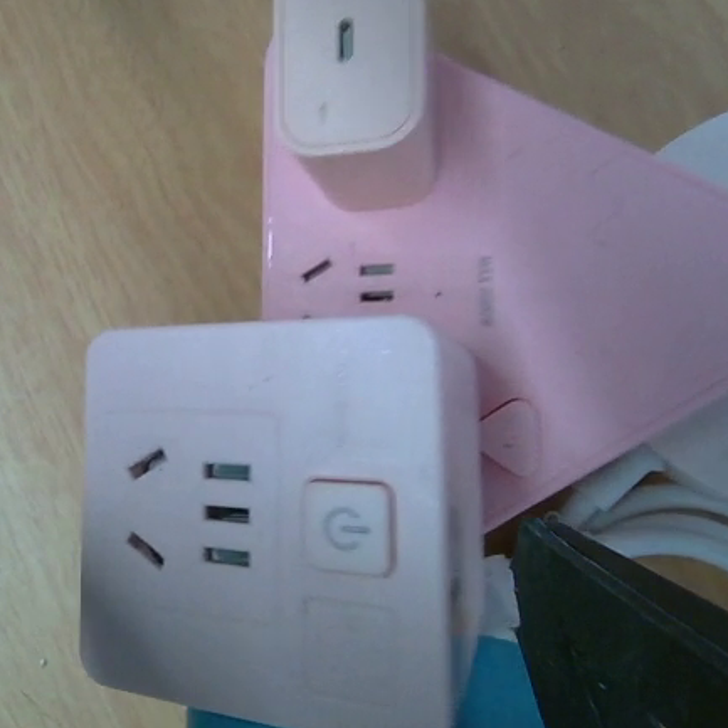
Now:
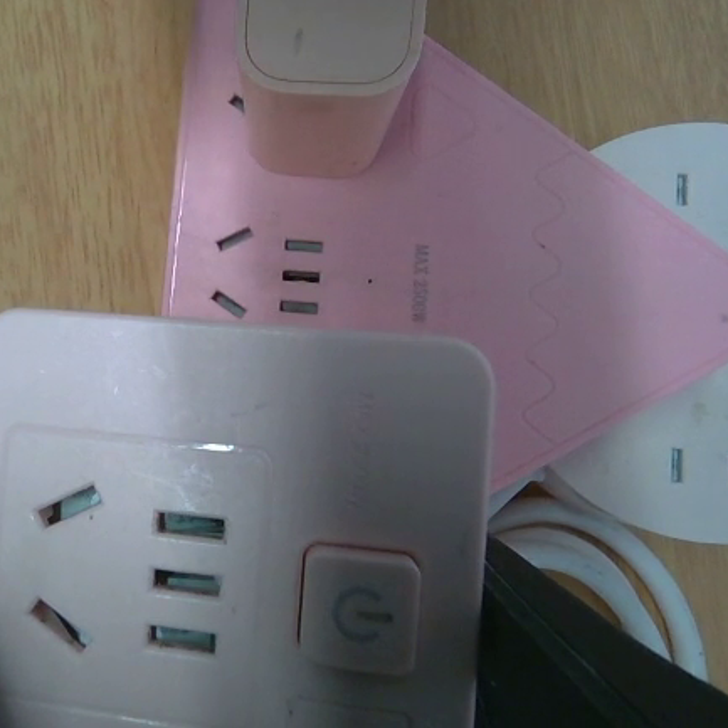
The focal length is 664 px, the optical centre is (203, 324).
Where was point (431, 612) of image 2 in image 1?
on the gripper
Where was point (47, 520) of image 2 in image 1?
moved
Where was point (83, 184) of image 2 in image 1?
[39, 213]
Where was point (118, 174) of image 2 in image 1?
[64, 194]
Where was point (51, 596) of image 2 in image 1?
moved
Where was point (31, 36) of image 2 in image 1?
out of view
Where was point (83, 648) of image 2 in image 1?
moved
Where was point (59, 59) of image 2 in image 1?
out of view
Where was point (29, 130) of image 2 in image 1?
out of view
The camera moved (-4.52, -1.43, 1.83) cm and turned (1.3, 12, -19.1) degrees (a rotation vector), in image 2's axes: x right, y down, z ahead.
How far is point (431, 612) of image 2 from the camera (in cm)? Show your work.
Same point in image 1: it moves with the camera, so can't triangulate
Depth ≈ 6.8 cm
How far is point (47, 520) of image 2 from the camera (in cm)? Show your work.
Same point in image 1: it moved, so can't triangulate
Depth ≈ 7.6 cm
